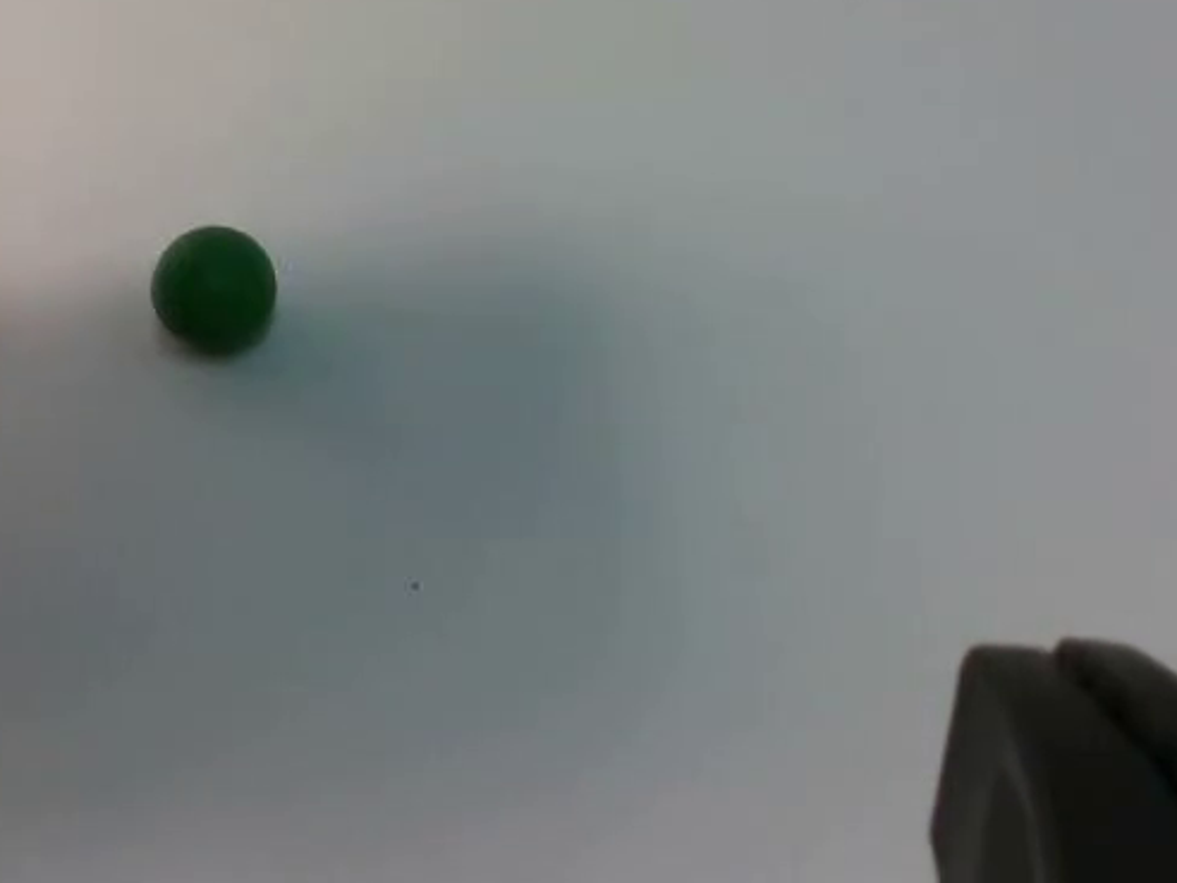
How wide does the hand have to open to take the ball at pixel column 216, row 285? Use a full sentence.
In reality, the ball at pixel column 216, row 285 is 43 mm wide.

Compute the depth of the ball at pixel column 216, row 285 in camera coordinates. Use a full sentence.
The ball at pixel column 216, row 285 has a depth from the camera of 508 mm.

